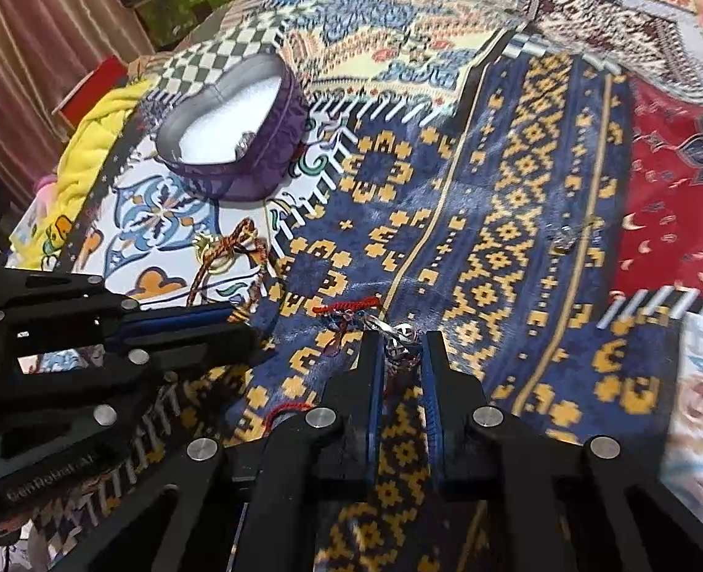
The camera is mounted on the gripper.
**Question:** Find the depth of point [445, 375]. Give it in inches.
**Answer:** 3.8

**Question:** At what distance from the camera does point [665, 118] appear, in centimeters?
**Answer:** 13.6

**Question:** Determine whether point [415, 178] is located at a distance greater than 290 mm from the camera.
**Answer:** No.

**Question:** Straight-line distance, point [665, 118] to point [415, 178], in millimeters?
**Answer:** 147

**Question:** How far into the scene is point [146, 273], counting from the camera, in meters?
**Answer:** 0.197

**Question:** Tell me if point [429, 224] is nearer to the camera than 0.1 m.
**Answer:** No.

